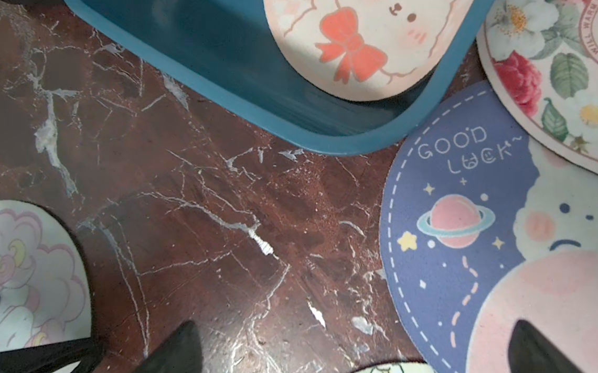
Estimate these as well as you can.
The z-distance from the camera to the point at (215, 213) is 0.250 metres.
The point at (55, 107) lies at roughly 0.308 metres from the camera.
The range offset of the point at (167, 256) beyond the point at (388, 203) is 0.049 metres.
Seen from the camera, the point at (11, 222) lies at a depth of 0.303 metres.
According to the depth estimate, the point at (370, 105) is 0.217 metres from the camera.
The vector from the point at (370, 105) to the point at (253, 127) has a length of 0.083 metres.
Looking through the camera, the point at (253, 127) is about 0.248 metres away.
